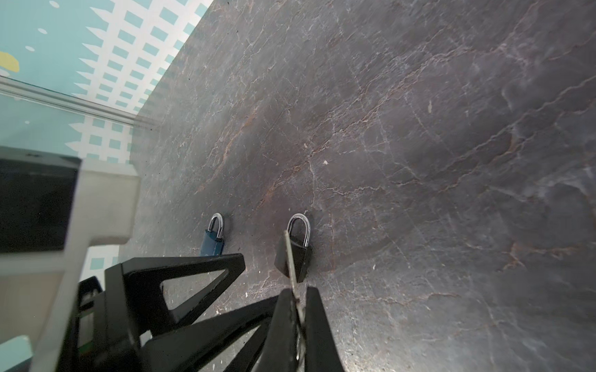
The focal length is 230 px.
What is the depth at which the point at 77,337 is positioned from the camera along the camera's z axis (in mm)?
114

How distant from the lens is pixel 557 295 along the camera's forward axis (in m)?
0.104

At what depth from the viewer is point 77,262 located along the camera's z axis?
0.091m

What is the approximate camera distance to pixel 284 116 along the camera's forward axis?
0.805 feet

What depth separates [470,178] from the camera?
0.130 metres

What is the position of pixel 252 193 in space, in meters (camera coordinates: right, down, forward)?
(-0.053, 0.007, 0.270)

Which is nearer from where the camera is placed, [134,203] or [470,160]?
[134,203]

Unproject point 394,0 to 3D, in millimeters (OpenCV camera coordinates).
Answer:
(75, -134, 171)

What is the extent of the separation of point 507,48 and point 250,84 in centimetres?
25.7

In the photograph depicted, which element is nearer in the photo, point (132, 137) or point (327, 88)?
point (327, 88)

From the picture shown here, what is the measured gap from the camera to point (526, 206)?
11.3 cm

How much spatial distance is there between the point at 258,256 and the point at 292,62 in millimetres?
198

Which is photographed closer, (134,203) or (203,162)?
(134,203)

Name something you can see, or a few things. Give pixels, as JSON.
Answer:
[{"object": "slim silver metal key", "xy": [290, 262]}]

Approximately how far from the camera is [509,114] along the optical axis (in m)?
0.120

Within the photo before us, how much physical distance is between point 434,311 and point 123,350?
0.157 m

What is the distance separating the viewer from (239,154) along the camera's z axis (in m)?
0.297
